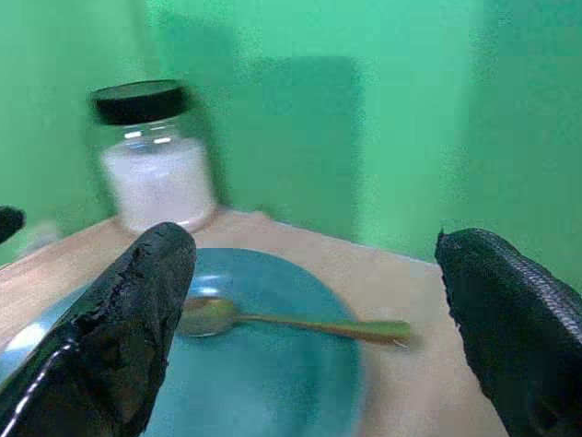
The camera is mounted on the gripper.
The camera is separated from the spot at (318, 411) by 0.19 metres.
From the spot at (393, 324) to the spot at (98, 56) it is 0.40 metres.
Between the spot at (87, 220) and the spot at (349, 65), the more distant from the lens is the spot at (87, 220).
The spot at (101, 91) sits 0.37 metres from the camera.
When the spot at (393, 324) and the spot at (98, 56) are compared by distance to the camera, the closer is the spot at (393, 324).
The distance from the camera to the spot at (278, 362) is 0.23 metres.
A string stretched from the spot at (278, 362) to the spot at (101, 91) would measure 0.32 metres.
